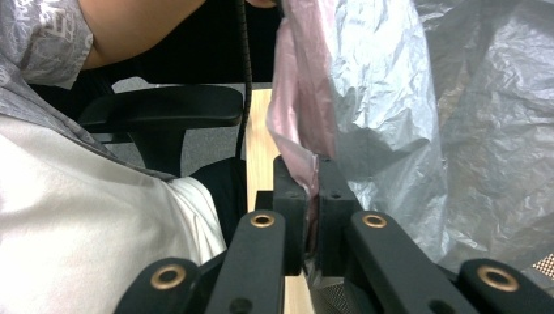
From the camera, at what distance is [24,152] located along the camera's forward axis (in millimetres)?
228

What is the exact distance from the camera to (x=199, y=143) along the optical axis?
4.421ft

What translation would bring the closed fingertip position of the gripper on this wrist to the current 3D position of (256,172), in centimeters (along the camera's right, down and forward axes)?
(-4.0, 1.7, 33.3)

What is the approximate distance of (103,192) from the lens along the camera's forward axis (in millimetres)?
282

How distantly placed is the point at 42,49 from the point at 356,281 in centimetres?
37.5

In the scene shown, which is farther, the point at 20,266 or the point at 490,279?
the point at 20,266

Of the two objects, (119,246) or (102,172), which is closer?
(119,246)

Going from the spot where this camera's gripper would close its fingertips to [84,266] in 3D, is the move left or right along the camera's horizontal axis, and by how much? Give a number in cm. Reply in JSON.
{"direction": "left", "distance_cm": 17.0}

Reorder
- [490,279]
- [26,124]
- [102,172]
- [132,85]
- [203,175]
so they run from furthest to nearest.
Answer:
[132,85]
[203,175]
[102,172]
[26,124]
[490,279]

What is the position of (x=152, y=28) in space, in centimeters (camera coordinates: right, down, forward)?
(-15.1, -15.6, 34.3)

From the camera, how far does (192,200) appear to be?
43.6cm

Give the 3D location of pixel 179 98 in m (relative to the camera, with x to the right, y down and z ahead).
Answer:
(-0.157, -0.094, 0.460)

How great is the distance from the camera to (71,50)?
32.0 centimetres

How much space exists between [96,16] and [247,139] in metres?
0.266

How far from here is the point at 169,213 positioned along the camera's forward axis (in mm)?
356

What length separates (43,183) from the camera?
232mm

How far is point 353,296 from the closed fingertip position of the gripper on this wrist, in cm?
5.3

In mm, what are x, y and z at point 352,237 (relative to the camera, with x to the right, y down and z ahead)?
(18, 19, 68)

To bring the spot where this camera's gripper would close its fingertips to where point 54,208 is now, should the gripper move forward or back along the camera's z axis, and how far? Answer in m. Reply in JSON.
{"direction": "forward", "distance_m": 0.120}

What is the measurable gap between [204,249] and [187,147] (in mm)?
1030

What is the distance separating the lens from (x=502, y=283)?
0.052 m

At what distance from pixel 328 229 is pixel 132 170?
1.161ft

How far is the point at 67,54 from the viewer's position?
31.9 centimetres

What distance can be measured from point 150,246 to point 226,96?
0.266 meters

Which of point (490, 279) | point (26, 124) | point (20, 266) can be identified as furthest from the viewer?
point (26, 124)

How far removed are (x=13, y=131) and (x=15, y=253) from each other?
96mm

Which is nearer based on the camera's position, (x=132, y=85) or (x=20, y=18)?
(x=20, y=18)
